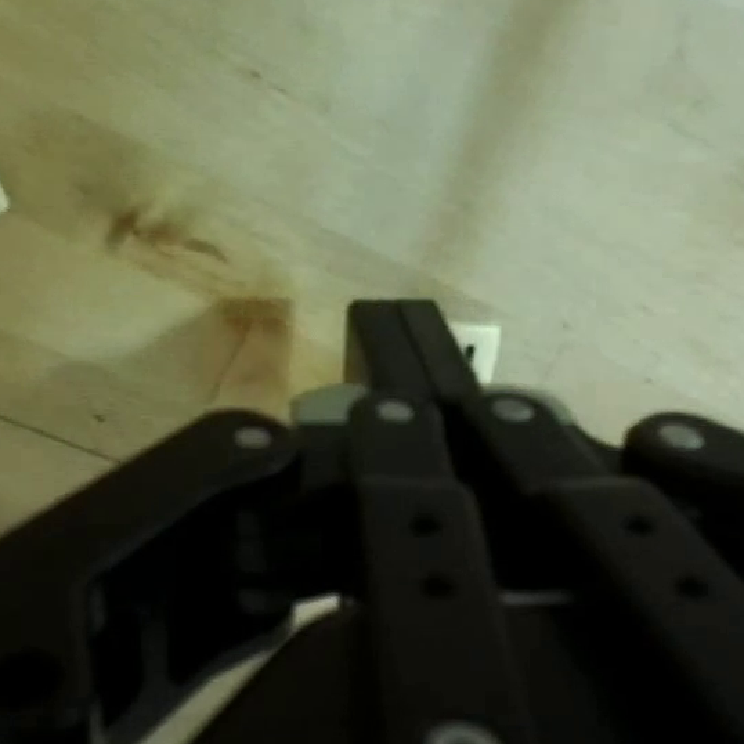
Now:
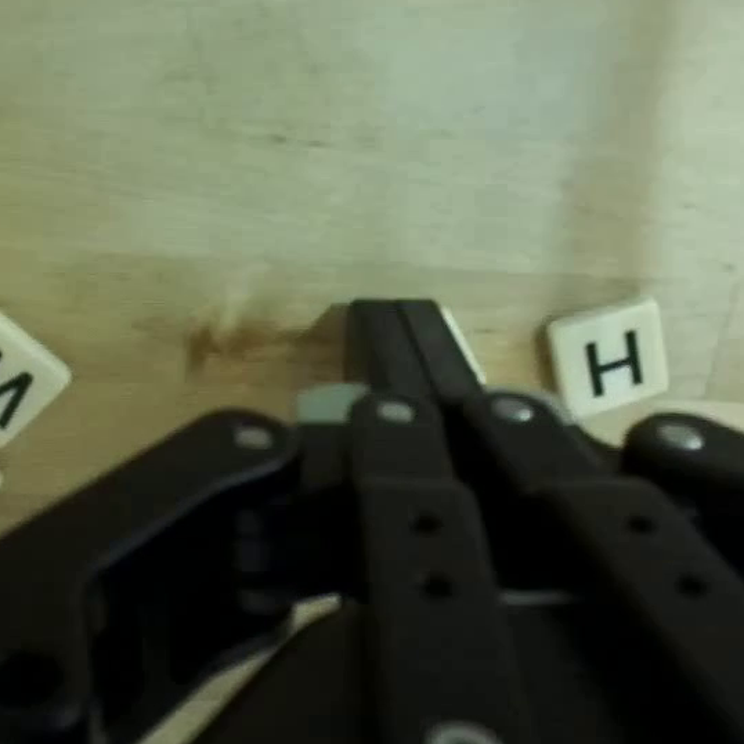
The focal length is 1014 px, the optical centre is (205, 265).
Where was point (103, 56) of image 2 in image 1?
out of view
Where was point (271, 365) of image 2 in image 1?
[176, 264]
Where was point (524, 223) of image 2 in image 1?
[420, 223]
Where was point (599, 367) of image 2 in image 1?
hidden
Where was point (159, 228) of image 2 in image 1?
[128, 109]
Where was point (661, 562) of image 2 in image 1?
on the gripper
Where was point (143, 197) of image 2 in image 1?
[125, 77]
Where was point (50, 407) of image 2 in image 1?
out of view
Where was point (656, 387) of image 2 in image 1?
hidden
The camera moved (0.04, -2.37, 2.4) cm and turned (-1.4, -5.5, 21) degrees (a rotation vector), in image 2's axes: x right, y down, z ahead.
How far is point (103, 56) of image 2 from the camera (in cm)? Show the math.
Match in image 1: out of view, so can't triangulate
Estimated depth ≈ 15.4 cm
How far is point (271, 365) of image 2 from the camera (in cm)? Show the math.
Match in image 1: (176, 264)
Lens distortion: small
Corrected for the turn = (176, 264) rotated by (1.4, 5.5, -21) degrees = (268, 233)
Parallax in y = 233 − 365 = -132 px
Pixels from centre = 233 − 265 = -32 px
Depth = (focal length × move down − pixels from centre × move ahead) ÷ parallax = (1014 × (-2.37) − (-32) × 2.4) ÷ (-132) = (-2403.18 − (-76.8)) ÷ (-132) = -2326.38 ÷ (-132) = 17.6 cm
